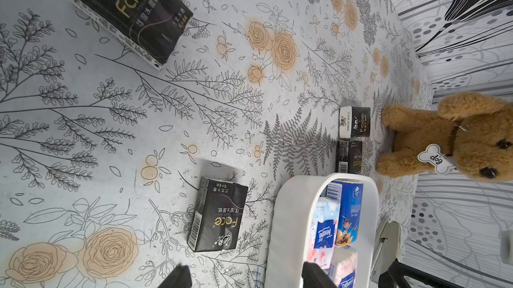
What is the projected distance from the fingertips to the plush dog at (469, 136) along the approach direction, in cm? It's 23.5 centimeters.
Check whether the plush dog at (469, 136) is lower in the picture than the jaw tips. No.
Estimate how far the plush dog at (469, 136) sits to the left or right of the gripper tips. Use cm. Should be 37.0 centimeters to the right.
